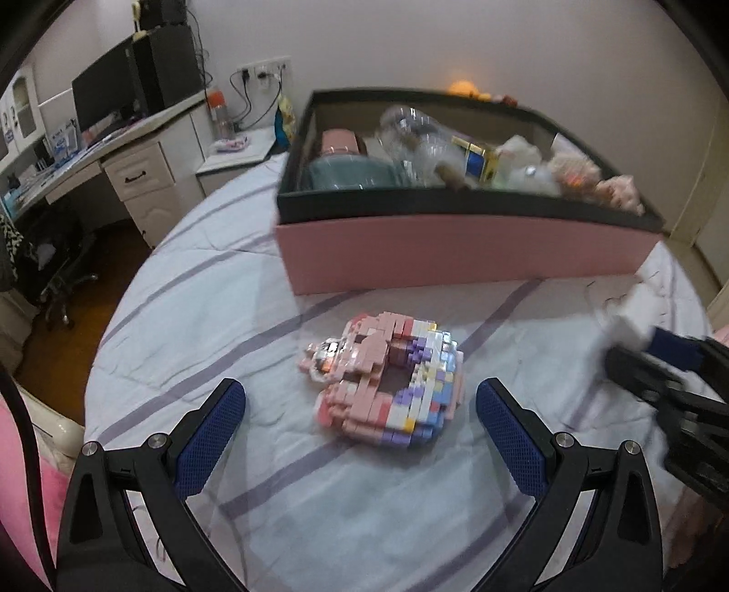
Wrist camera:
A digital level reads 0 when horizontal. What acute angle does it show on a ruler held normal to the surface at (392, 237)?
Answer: 1 degree
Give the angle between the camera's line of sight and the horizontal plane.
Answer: 52 degrees
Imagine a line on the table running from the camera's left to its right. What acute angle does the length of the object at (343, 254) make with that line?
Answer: 6 degrees
